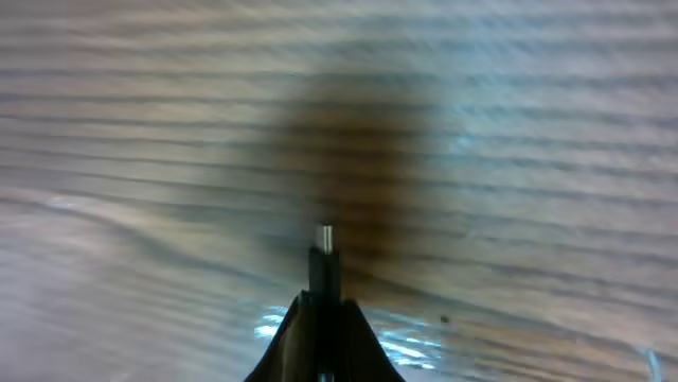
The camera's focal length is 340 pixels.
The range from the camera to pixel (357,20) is 3.9 inches.
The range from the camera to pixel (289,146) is 4.2 inches.
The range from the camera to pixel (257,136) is 4.2 inches.
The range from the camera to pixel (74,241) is 4.7 inches.
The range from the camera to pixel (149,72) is 4.2 inches.
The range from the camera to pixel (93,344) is 4.9 inches.
